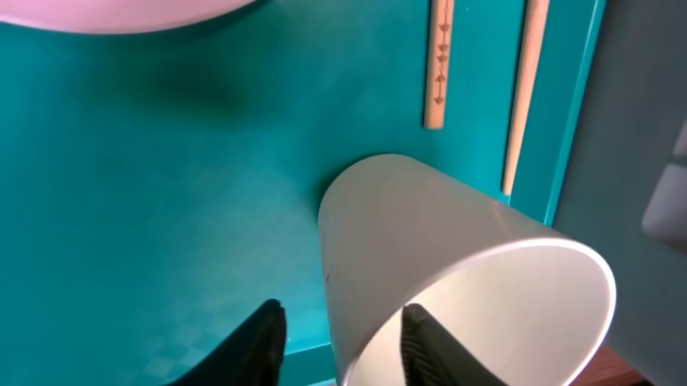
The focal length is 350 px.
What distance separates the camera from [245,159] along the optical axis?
137 mm

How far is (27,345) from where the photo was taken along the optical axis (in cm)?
15.2

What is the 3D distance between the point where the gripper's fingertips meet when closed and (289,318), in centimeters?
9.3

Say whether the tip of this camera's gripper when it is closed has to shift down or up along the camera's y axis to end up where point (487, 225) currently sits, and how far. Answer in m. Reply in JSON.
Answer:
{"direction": "up", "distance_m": 0.026}

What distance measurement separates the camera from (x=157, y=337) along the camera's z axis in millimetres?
166

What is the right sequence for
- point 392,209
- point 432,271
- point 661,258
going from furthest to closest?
point 661,258
point 392,209
point 432,271

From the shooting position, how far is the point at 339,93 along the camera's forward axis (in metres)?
0.133

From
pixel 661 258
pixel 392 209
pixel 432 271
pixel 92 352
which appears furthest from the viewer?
pixel 92 352

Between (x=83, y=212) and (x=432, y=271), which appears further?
(x=83, y=212)

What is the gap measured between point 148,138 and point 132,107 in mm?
12

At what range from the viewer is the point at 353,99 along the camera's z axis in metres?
0.135

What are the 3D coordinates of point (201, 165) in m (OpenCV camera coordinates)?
(-0.055, -0.011, 0.134)

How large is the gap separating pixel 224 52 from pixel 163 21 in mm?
26

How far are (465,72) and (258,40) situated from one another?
0.081 meters

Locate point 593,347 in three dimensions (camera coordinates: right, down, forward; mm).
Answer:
(70, 43, 97)

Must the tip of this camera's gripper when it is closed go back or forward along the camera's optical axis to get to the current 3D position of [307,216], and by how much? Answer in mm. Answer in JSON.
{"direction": "forward", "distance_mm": 59}

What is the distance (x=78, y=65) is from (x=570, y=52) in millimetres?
179

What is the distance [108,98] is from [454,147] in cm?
13.5

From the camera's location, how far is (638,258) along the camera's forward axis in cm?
13.7

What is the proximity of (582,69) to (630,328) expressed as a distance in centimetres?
10.9

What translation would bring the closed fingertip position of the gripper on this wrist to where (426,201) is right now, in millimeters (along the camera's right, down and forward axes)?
(25, -32, 6)

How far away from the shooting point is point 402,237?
0.293 ft

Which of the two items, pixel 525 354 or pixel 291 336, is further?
pixel 291 336

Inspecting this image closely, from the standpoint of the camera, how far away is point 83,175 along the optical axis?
0.414 ft

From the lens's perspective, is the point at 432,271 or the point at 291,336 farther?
the point at 291,336

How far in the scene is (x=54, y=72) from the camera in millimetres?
111

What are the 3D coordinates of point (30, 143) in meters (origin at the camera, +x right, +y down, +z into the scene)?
(-0.107, -0.017, 0.118)
